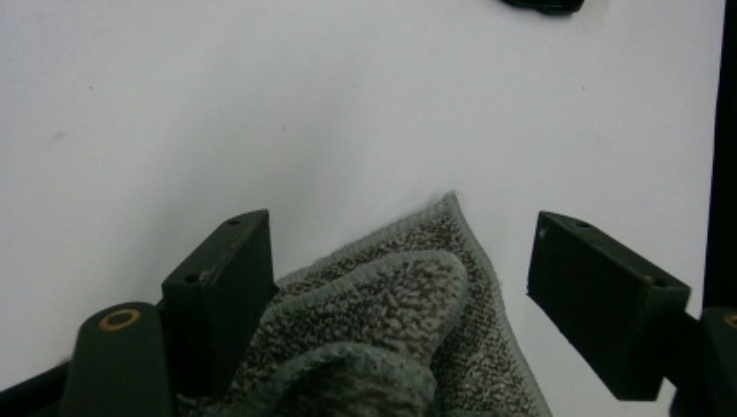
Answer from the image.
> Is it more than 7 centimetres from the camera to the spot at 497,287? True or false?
true
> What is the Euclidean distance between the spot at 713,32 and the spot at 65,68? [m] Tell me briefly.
As the crow flies, the spot at 713,32 to the spot at 65,68 is 0.300 metres.
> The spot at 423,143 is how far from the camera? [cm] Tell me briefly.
The range from the camera to the spot at 423,143 is 15.5 centimetres.
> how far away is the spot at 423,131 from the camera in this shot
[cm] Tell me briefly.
The distance from the camera to the spot at 423,131 is 15.7 centimetres.
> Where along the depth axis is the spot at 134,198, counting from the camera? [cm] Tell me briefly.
The camera is separated from the spot at 134,198 by 13.6 centimetres.
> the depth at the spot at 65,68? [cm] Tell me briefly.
The spot at 65,68 appears at a camera distance of 14.5 centimetres.
